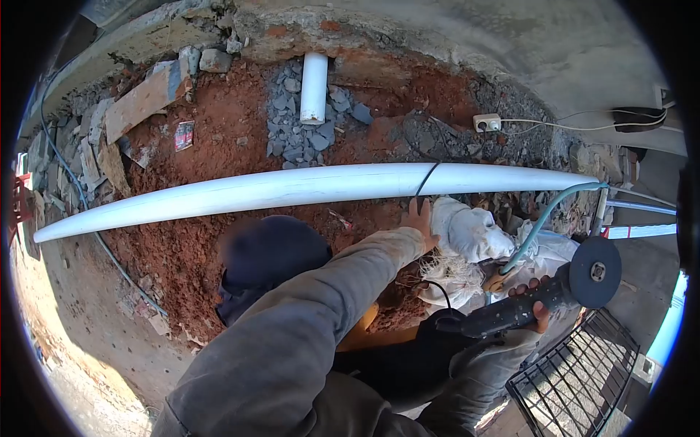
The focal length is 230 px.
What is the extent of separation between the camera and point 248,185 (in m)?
0.473

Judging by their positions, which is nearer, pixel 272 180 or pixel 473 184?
pixel 272 180

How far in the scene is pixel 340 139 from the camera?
0.830 m

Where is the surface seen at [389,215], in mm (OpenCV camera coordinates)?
(118, -14, 720)

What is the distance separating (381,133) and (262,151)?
16.44 inches

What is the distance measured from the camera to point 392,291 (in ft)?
2.362

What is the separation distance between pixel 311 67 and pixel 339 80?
171 mm

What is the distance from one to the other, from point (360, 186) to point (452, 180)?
251 millimetres

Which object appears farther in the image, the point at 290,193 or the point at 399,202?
the point at 399,202

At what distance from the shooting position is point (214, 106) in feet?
2.016

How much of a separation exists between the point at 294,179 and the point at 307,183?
31mm

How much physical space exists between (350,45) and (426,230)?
23.83 inches

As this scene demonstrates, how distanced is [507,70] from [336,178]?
0.761 meters

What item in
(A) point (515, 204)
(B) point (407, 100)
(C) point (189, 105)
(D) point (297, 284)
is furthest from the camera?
(B) point (407, 100)

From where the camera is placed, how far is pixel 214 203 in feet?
1.540

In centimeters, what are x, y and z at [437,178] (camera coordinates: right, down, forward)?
(21.4, -10.6, 53.6)

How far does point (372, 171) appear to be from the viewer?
0.513 metres

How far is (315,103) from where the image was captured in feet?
2.244

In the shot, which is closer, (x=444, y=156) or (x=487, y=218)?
(x=487, y=218)

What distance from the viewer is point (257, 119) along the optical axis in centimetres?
70.3

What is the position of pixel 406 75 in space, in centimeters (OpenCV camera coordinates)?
(21.2, -56.5, 72.8)

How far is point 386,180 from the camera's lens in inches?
20.48

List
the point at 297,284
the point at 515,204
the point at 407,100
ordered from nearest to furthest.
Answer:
the point at 297,284 → the point at 515,204 → the point at 407,100
